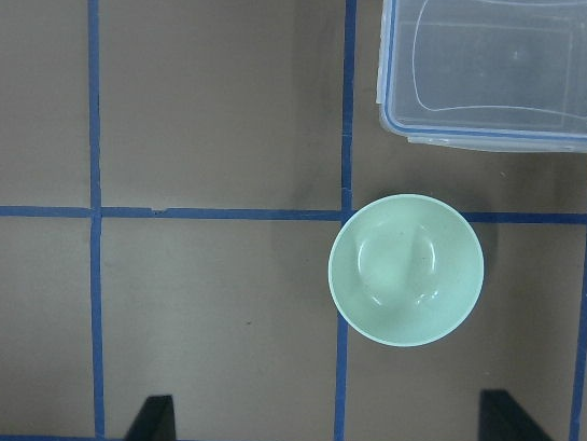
Which is closest to the camera between the point at (421, 77) and the point at (465, 429)? Answer in a sentence.
Answer:
Between the point at (421, 77) and the point at (465, 429), the one that comes first in depth is the point at (421, 77).
How far into the scene is the point at (193, 335), counting from the camera, in cm? Answer in a sentence.
Answer:
The distance from the camera to the point at (193, 335) is 49.6 cm.
Find the distance between the point at (105, 307) and the camera. In cm, please. Answer in a sentence.
Answer:
In this image, the depth of the point at (105, 307) is roughly 49.3 cm.
How far is the point at (421, 77) to the point at (368, 22), in cm? Answer in a sentence.
Answer:
In the real scene, the point at (421, 77) and the point at (368, 22) are separated by 10.2 cm, point to point.
